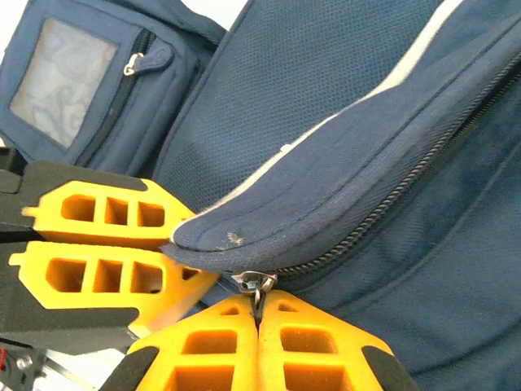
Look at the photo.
Input: A curtain drawn across the picture starting from the right side would cover which first, the zipper track at (145, 38) or the zipper slider at (248, 285)?
A) the zipper slider
B) the zipper track
Output: A)
Input: If the zipper slider at (248, 285) were pushed toward the left edge of the photo, would it get horizontally farther from the zipper track at (145, 38)?
A) yes
B) no
Output: B)
Input: Which of the zipper track at (145, 38) or the zipper slider at (248, 285) could the wrist camera touch with a longer straight move?
A) the zipper track
B) the zipper slider
Output: A)
